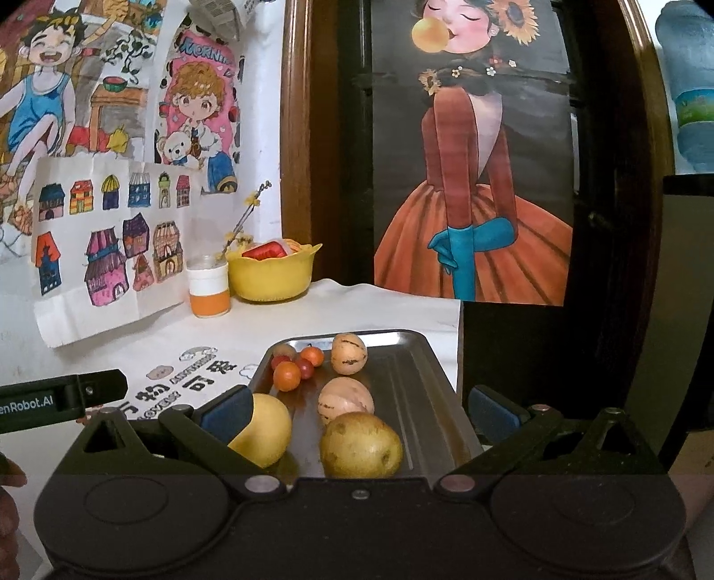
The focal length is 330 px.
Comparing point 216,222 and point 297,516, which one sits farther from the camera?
point 216,222

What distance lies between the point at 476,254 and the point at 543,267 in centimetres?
20.9

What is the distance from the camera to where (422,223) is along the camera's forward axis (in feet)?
2.986

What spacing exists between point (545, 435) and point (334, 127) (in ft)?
3.095

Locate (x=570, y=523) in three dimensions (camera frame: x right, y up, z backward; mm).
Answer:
(35, -36, -38)

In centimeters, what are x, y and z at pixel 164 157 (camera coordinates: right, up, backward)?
(-34.4, 26.4, -47.0)

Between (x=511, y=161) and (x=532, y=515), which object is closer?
(x=532, y=515)

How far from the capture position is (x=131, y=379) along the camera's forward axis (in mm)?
340

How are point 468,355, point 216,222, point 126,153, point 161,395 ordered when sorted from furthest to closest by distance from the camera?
point 468,355, point 216,222, point 126,153, point 161,395

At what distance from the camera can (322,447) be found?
0.201 m

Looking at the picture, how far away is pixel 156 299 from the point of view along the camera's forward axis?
0.492m

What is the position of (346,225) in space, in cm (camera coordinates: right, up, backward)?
(-4.2, 24.2, -96.1)

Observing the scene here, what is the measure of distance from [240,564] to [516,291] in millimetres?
992

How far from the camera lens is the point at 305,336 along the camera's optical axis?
0.451 meters

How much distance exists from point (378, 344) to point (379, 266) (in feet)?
1.859

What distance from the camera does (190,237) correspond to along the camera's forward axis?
56.8cm

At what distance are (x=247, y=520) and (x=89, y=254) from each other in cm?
49.0

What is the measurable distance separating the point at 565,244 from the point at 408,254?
1.546 feet

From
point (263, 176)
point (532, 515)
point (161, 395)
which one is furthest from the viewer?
point (263, 176)

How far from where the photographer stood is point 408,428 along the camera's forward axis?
0.883 ft

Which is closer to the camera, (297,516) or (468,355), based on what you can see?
(297,516)

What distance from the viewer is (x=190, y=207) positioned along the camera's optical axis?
1.832ft

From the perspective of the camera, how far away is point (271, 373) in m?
0.370
